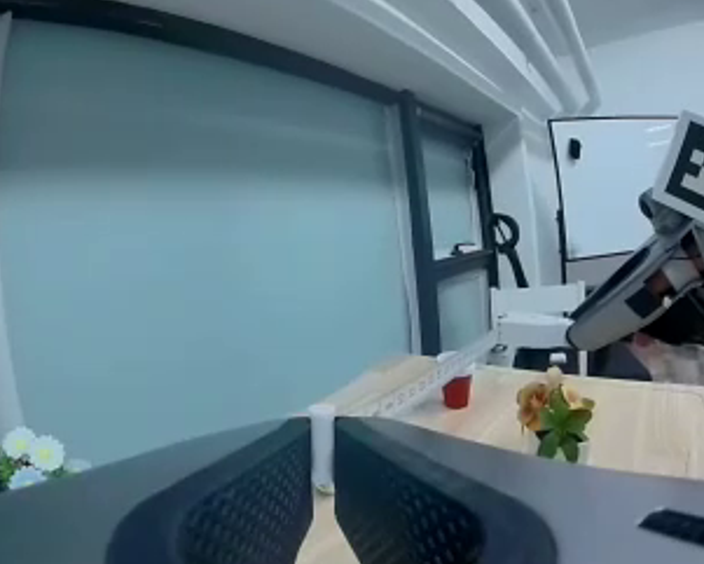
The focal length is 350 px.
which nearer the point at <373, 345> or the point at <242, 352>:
The point at <242, 352>.
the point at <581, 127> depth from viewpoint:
194.0 cm.
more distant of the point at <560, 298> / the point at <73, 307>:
The point at <560, 298>.
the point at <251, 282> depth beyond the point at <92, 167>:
34.8 cm.
